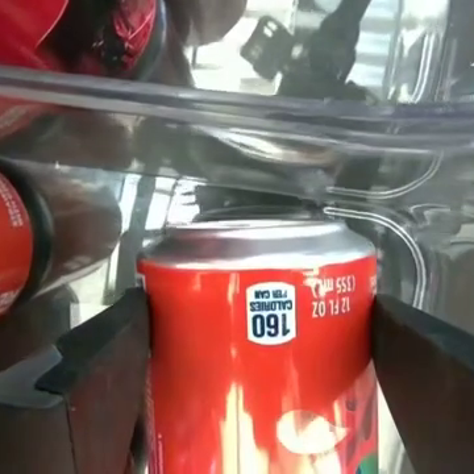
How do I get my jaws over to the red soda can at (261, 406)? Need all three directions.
0.1 inches left, 0.2 inches down and 1.1 inches back
